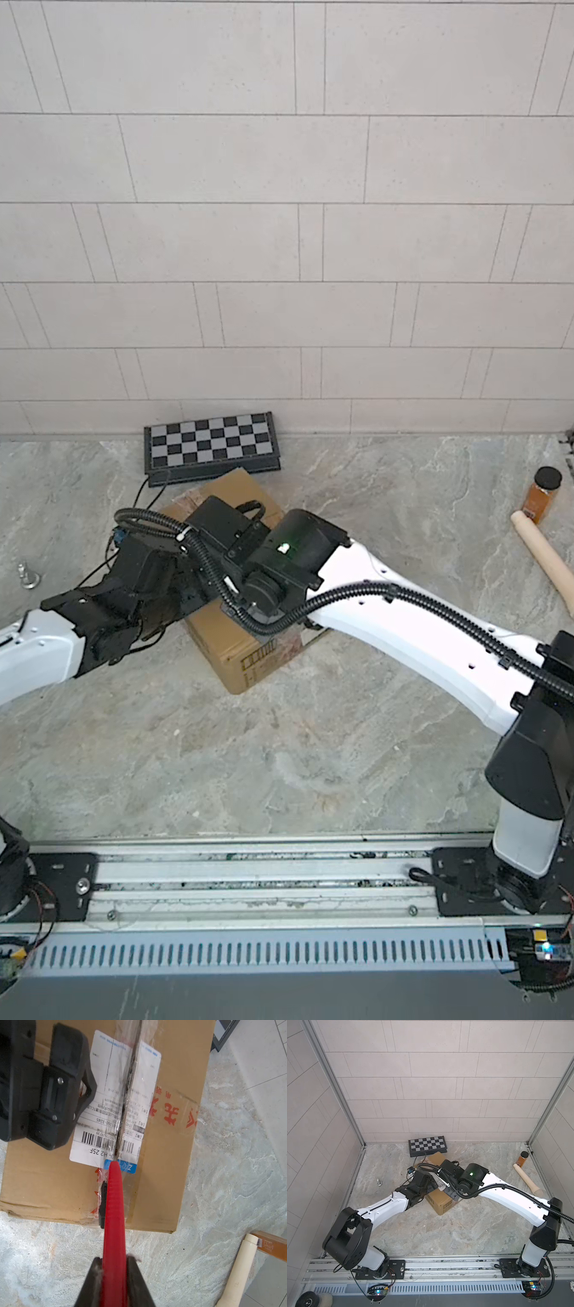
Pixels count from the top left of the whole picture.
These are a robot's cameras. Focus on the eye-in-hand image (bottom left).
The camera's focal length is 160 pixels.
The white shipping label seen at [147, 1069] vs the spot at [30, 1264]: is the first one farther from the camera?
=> no
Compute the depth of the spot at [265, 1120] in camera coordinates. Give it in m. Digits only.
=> 0.54
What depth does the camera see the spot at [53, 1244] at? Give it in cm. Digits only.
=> 25
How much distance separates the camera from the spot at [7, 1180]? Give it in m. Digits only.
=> 0.12
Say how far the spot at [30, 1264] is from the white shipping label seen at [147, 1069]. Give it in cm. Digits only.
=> 32
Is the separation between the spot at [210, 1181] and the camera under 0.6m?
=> yes
